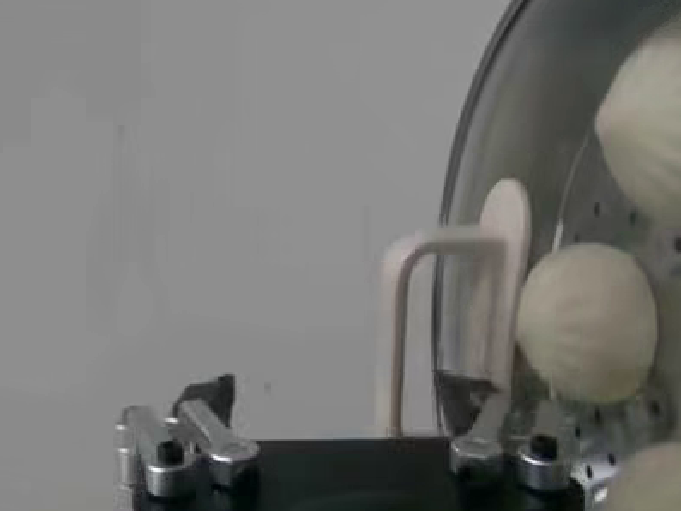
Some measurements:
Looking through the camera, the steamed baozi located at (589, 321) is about 256 millimetres away.
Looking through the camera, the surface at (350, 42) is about 488 millimetres away.
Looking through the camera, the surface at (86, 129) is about 472 millimetres away.
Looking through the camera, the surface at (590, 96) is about 279 millimetres away.
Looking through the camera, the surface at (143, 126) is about 476 millimetres away.
